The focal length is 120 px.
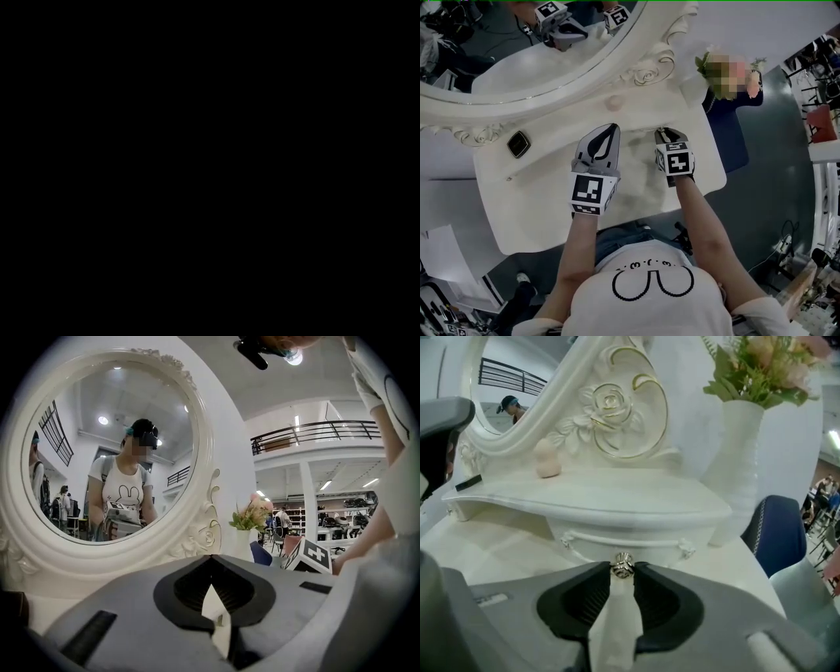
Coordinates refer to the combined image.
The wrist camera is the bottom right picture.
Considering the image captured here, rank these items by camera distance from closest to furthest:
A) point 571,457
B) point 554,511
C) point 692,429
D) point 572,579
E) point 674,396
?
point 572,579, point 554,511, point 674,396, point 692,429, point 571,457

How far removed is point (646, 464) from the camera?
0.190 m

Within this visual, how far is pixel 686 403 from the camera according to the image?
0.139 metres

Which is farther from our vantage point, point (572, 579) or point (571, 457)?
point (571, 457)

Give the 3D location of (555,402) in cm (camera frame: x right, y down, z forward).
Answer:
(-11.5, -16.1, 13.1)

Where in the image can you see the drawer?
(599, 539)

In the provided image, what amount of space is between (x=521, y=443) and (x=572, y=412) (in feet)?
0.419

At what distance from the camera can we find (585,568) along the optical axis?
0.281ft

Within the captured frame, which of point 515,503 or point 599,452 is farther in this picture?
point 599,452

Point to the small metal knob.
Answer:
[622,564]

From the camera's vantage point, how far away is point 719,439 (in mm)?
136

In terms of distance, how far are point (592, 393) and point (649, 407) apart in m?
0.087

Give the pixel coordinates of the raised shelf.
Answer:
(607, 497)

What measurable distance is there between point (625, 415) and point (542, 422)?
0.472 ft

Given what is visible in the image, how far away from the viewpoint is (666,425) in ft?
0.502

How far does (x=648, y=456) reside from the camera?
0.181 metres

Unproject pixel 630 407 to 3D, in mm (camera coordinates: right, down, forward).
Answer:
(3, -134, 136)

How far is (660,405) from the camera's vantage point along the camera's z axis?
0.139 meters

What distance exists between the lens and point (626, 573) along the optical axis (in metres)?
0.100

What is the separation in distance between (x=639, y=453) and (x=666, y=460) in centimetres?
4.7
